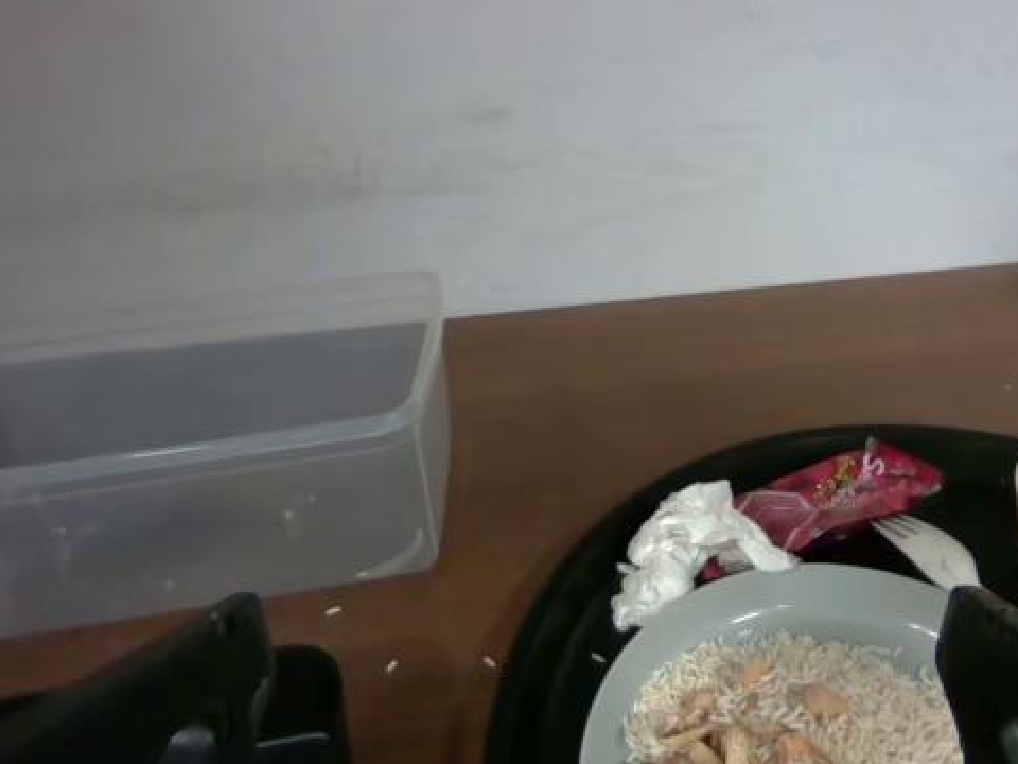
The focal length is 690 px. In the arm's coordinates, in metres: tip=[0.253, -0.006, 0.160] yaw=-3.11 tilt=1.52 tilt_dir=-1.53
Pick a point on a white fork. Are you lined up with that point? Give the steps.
White fork: at (927, 544)
Going straight down, the gripper lands: below the image
Error right in the image ≈ 0.134 m
Error up in the image ≈ 0.171 m
Image right, in the arm's axes = (cos(yaw), sin(yaw)) = (cos(-3.11), sin(-3.11)) = (-1.000, -0.032)
Image up, in the arm's axes = (-sin(yaw), cos(yaw)) = (0.032, -1.000)
Move = error right × image right + error up × image up = 0.134 × (-1.000, -0.032) + 0.171 × (0.032, -1.000) = (-0.129, -0.175) m
Goal = tip + move = (0.253, -0.006) + (-0.129, -0.175) = (0.124, -0.181) m
Distance to move = √((-0.129)² + (-0.175)²) = 0.217 m
Lined up (within 0.02 m)? 0.217 ≥ 0.02, so no
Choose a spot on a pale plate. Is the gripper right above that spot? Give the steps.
Pale plate: at (859, 605)
Going straight down, the gripper lands: below the image
Error right in the image ≈ 0.094 m
Error up in the image ≈ 0.138 m
Image right, in the arm's axes = (cos(yaw), sin(yaw)) = (cos(-3.11), sin(-3.11)) = (-1.000, -0.032)
Image up, in the arm's axes = (-sin(yaw), cos(yaw)) = (0.032, -1.000)
Move = error right × image right + error up × image up = 0.094 × (-1.000, -0.032) + 0.138 × (0.032, -1.000) = (-0.090, -0.141) m
Goal = tip + move = (0.253, -0.006) + (-0.090, -0.141) = (0.163, -0.147) m
Distance to move = √((-0.090)² + (-0.141)²) = 0.167 m
Lined up (within 0.02 m)? 0.167 ≥ 0.02, so no
